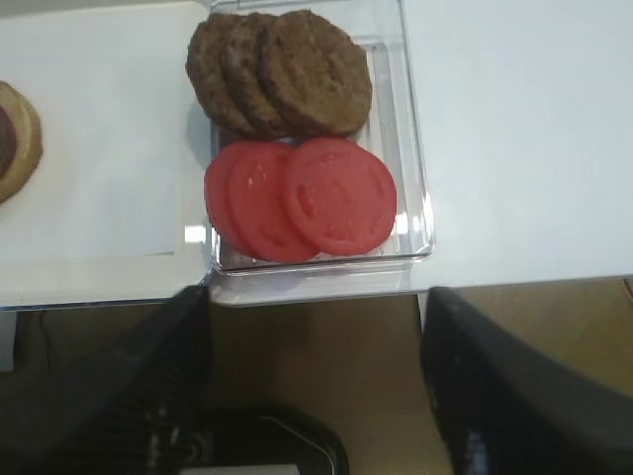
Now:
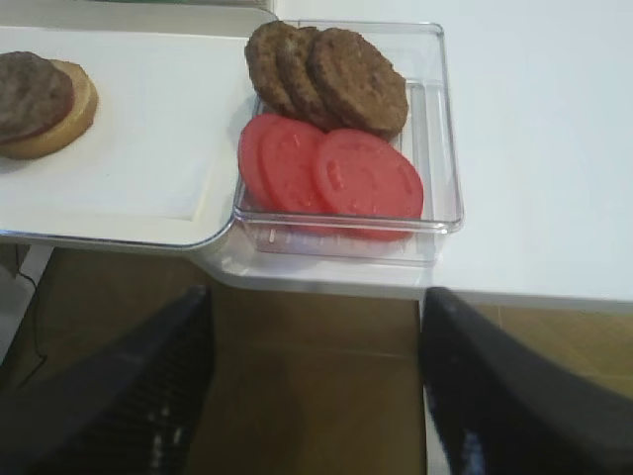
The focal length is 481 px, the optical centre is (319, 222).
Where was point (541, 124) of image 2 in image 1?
[512, 80]
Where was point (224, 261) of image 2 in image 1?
[213, 292]
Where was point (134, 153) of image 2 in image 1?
[95, 182]
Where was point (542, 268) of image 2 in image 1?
[513, 254]
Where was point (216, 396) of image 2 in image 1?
hidden
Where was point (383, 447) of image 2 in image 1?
[382, 313]
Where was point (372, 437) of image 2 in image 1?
[371, 306]
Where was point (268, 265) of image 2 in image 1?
[256, 290]
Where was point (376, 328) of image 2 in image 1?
hidden
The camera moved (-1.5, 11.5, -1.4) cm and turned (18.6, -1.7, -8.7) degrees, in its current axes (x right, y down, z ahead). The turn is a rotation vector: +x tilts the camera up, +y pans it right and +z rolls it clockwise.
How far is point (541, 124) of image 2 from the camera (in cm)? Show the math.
Match in image 1: (512, 80)
Lens distortion: small
Corrected for the turn = (512, 80) rotated by (-18.6, 1.7, 8.7) degrees = (530, 270)
Shift in y = 270 - 124 = 146 px
Pixels from centre = 270 - 222 = 48 px
Depth = (focal length * move down - pixels from centre * move ahead) / shift = (481 * 11.5 - 48 * (-1.4)) / 146 = (5531.5 - (-67.2)) / 146 = 5598.7 / 146 = 38.3 cm
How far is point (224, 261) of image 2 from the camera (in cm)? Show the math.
Match in image 1: (213, 292)
Lens distortion: small
Corrected for the turn = (213, 292) rotated by (-18.6, 1.7, 8.7) degrees = (195, 446)
Shift in y = 446 - 261 = 185 px
Pixels from centre = 446 - 222 = 224 px
Depth = (focal length * move down - pixels from centre * move ahead) / shift = (481 * 11.5 - 224 * (-1.4)) / 185 = (5531.5 - (-313.6)) / 185 = 5845.1 / 185 = 31.6 cm
